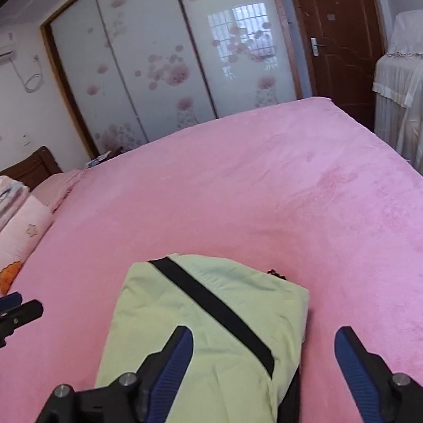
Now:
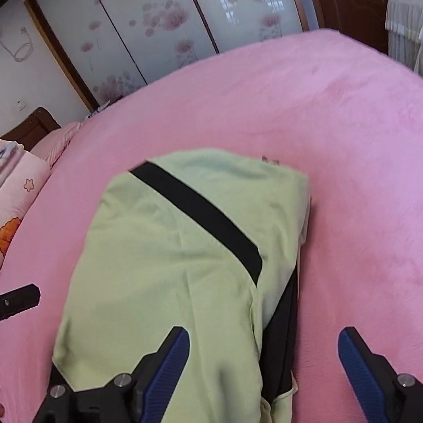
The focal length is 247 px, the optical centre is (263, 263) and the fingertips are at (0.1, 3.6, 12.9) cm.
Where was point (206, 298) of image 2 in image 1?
[233, 386]
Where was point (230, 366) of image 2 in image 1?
out of view
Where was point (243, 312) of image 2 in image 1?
[263, 398]
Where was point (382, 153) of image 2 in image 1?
[368, 258]
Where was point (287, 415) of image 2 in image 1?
out of view
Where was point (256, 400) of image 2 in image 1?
out of view
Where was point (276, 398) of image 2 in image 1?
out of view
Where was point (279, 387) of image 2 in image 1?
out of view
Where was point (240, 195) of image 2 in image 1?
[254, 305]
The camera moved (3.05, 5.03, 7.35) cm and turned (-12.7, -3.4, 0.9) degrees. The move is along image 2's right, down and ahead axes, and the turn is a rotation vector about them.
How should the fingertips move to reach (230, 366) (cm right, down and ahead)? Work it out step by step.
Match in image 1: out of view, so can't triangulate
Estimated depth ≈ 15.9 cm
Right of the camera ≈ -2.3 cm
Down from the camera ≈ 7.1 cm
From the fingertips = (right, down, depth) − fingertips = (-2.3, 7.1, 15.9) − (0.1, 3.6, 12.9) = (-2.4, 3.5, 3.0) cm
Between the fingers? no
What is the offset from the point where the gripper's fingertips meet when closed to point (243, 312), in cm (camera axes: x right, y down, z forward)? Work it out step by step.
Match in image 1: (263, 398)
Lens distortion: large, but it has little effect on this depth
Without the rotation = (263, 398) rotated by (12.7, 3.4, -0.9) degrees = (279, 334)
Parallax in x = 279 − 243 = 36 px
Pixels from centre = 279 − 263 = 16 px
Depth = (focal length × move right − pixels from centre × move ahead) ÷ parallax = (247 × 3.05 − 16 × 7.35) ÷ 36 = (753.35 − 117.6) ÷ 36 = 635.75 ÷ 36 = 17.7 cm
Right of the camera = (x − centre x) × depth ÷ focal length = (243 − 263) × 17.7 ÷ 247 = -1.4 cm
Down from the camera = (y − centre y) × depth ÷ focal length = (312 − 263) × 17.7 ÷ 247 = 3.5 cm
From the fingertips = (right, down, depth) − fingertips = (-1.4, 3.5, 17.7) − (0.1, 3.6, 12.9) = (-1.5, -0.1, 4.8) cm
Between the fingers? no
